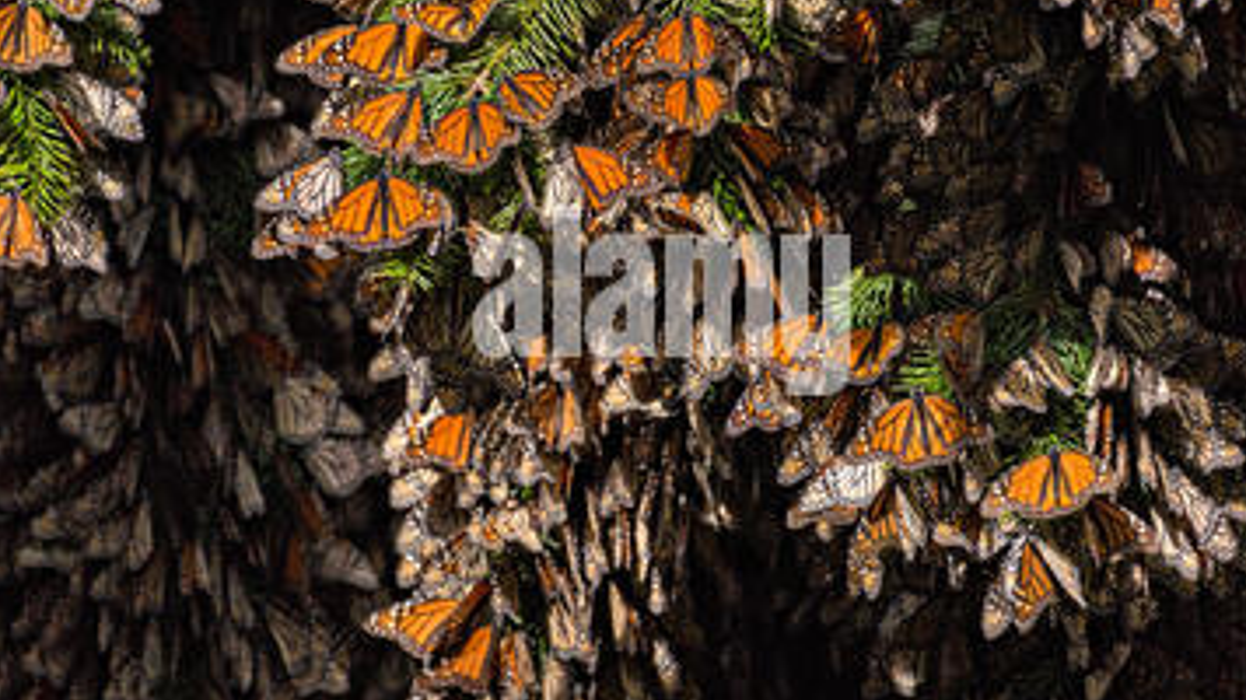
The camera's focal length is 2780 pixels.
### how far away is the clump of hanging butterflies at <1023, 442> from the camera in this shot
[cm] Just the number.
203.2

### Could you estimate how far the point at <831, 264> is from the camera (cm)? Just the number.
209.6

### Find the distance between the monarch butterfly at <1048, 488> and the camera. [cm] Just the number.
197.4

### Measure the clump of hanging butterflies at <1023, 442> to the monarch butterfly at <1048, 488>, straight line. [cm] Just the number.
6.6

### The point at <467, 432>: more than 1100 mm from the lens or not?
Yes.

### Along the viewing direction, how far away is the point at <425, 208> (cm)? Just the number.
196.1

